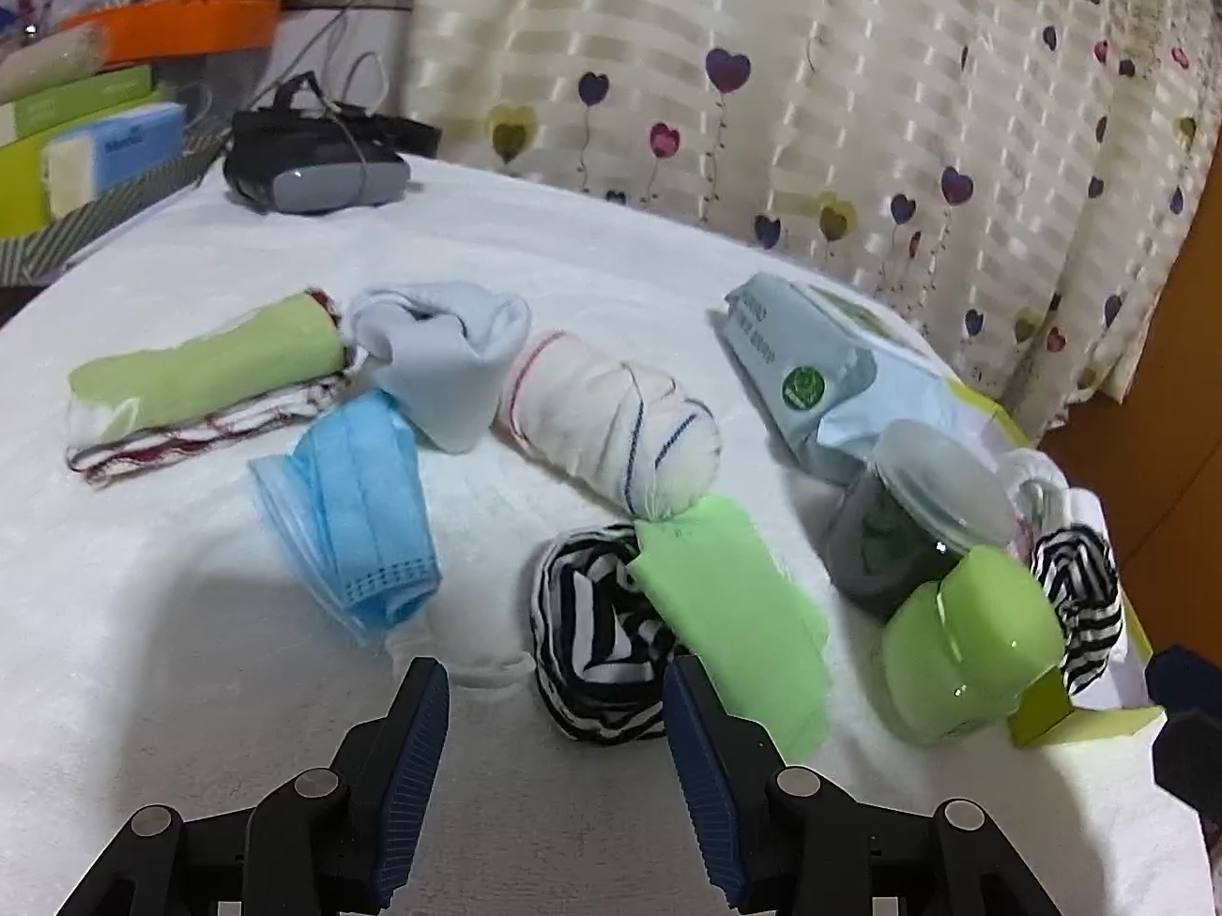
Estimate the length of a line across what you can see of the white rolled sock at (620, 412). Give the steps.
Actual span ≈ 4.9 cm
Opposite edges: (575, 485), (650, 366)
Apparent span = √((650 - 575)² + (485 - 366)²) = 141 px
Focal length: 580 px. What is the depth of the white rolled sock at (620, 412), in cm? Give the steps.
Depth = focal length × actual span / apparent span = 580 × 4.9 / 141 = 20.2 cm
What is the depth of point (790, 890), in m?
0.060
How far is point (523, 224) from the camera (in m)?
0.409
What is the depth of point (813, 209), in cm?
67.4
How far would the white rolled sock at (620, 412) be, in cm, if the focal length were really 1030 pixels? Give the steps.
Depth = focal length × actual span / apparent span = 1030 × 4.9 / 141 = 35.8 cm
